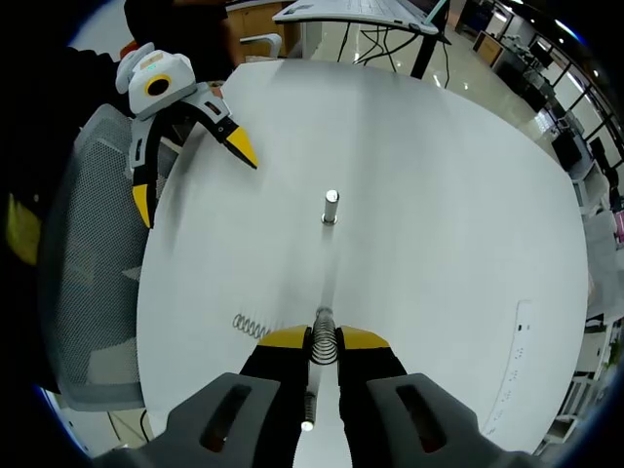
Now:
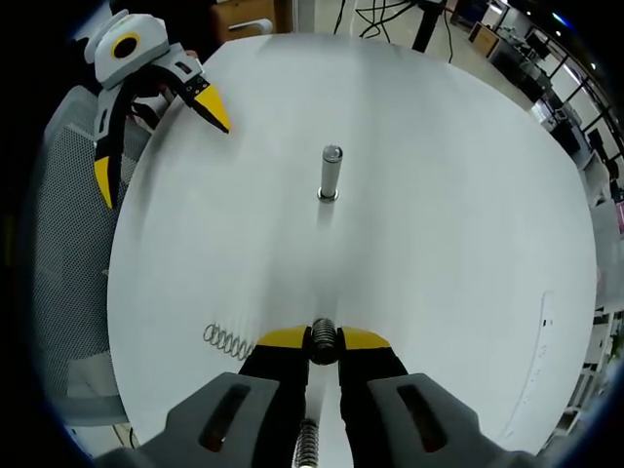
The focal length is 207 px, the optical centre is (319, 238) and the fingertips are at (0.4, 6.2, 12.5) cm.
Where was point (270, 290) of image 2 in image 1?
[283, 290]
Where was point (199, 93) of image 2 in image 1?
[230, 134]
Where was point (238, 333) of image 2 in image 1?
[259, 321]
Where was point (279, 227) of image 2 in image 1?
[292, 244]
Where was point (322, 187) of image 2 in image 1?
[325, 214]
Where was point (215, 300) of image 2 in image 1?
[237, 298]
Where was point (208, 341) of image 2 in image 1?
[236, 327]
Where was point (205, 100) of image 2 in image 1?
[236, 141]
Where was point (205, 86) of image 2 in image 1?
[234, 127]
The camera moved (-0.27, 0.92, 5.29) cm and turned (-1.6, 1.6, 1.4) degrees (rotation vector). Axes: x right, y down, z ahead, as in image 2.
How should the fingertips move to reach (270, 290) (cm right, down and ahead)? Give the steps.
In image 1: (283, 290)
Lens distortion: small
With the camera's turn undone = (283, 290) rotated by (1.6, -1.6, -1.4) degrees = (278, 285)
Disparity in x = 278 - 270 = 8 px, too small to triangulate
Depth by eye ≈ 14.9 cm
Right of the camera ≈ -3.7 cm
Down from the camera ≈ 3.9 cm
Offset = (right, down, depth) - fingertips = (-3.7, 3.9, 14.9) - (0.4, 6.2, 12.5) = (-4.1, -2.3, 2.4) cm
Would the fingertips close on that exact spot? no
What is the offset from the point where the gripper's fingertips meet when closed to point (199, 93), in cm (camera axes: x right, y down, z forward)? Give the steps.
In image 1: (230, 134)
Lens distortion: too large to triangulate
Depth by eye ≈ 13.4 cm
Right of the camera ≈ -11.3 cm
Down from the camera ≈ -13.7 cm
Offset = (right, down, depth) - fingertips = (-11.3, -13.7, 13.4) - (0.4, 6.2, 12.5) = (-11.7, -19.9, 0.9) cm
Would the fingertips close on that exact spot? no
